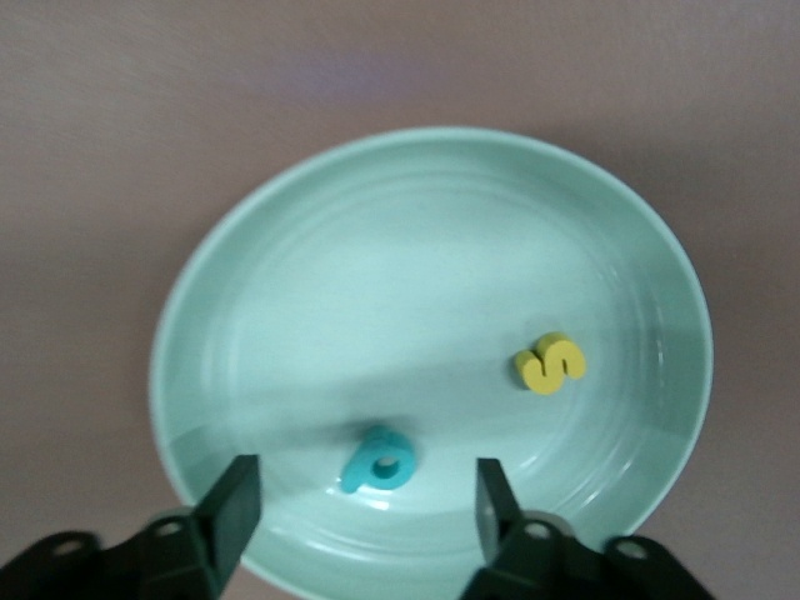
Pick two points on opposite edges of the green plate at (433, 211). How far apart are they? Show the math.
True size: about 19.2 cm
Opposite edges: (160, 455), (692, 270)
Size in pixels = sqrt((692 - 160)^2 + (455 - 270)^2) = 563 px
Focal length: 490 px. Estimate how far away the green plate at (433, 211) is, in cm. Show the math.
Depth = focal length * true size / size in pixels = 490 * 19.2 / 563 = 16.7 cm
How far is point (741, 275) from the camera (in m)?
0.189
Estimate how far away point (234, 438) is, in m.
0.189
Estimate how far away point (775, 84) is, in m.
0.165
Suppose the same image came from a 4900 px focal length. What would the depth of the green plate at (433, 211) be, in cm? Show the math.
Depth = focal length * true size / size in pixels = 4900 * 19.2 / 563 = 167.1 cm
